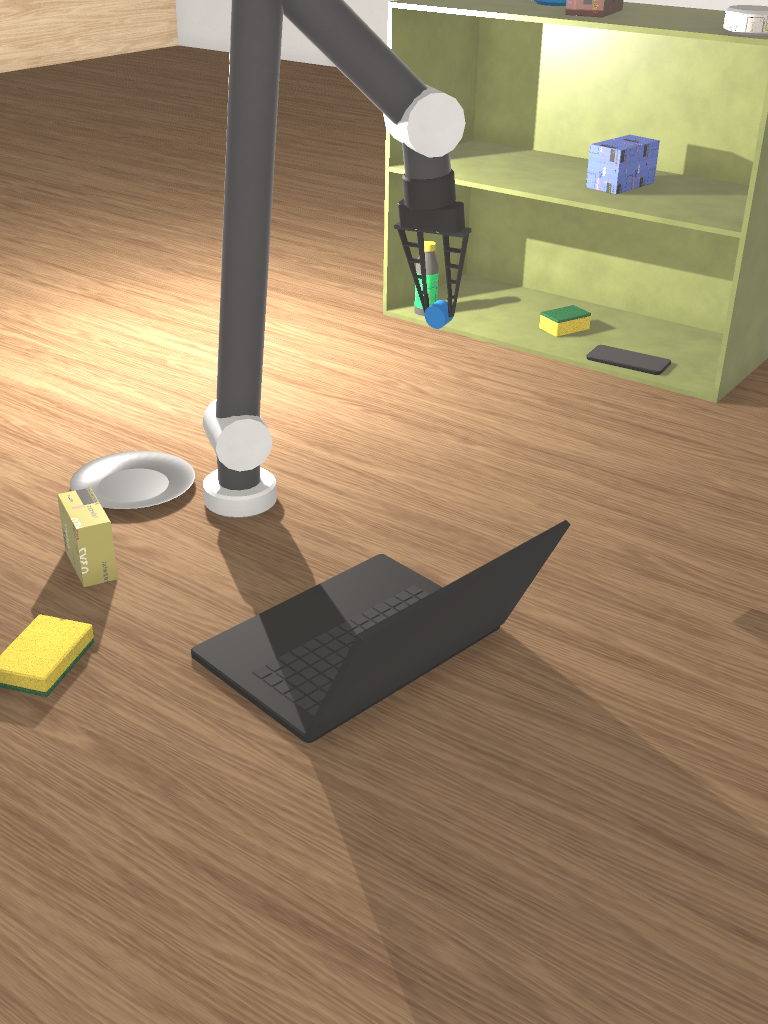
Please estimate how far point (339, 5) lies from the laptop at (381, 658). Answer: 0.78 m
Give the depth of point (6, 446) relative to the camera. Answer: 1.82 m
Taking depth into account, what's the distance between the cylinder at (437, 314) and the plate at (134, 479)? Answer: 0.52 m
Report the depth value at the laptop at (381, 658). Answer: 1.17 m
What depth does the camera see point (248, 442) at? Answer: 1.59 m
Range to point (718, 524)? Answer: 1.65 m
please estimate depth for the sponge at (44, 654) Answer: 1.31 m
